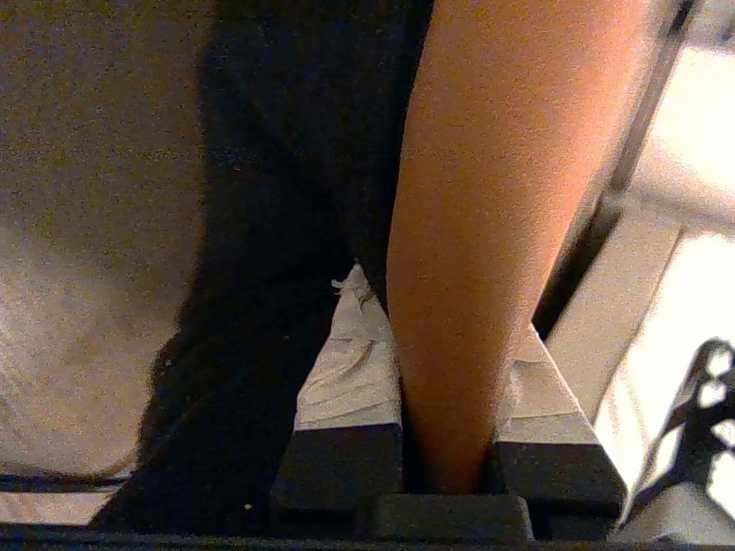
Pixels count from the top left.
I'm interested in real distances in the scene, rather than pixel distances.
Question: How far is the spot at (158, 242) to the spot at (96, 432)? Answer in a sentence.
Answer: The spot at (96, 432) lies at a distance from the spot at (158, 242) of about 12.9 cm.

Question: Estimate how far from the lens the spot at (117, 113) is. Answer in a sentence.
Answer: Seen from the camera, the spot at (117, 113) lies at a depth of 26.7 cm.

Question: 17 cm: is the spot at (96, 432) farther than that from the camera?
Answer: Yes

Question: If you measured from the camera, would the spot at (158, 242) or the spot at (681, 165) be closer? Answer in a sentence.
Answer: Of the spot at (158, 242) and the spot at (681, 165), the one in front from the camera's view is the spot at (158, 242).

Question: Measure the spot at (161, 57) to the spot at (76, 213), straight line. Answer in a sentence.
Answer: From the spot at (161, 57) to the spot at (76, 213) it is 9.9 cm.

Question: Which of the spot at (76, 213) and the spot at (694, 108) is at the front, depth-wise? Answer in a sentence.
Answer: Comparing the spot at (76, 213) and the spot at (694, 108), the smaller distance from the camera belongs to the spot at (76, 213).

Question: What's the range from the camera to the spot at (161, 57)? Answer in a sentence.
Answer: The depth of the spot at (161, 57) is 27.9 cm.

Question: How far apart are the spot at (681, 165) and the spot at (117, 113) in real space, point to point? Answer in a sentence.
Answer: The actual distance between the spot at (681, 165) and the spot at (117, 113) is close to 228.3 cm.

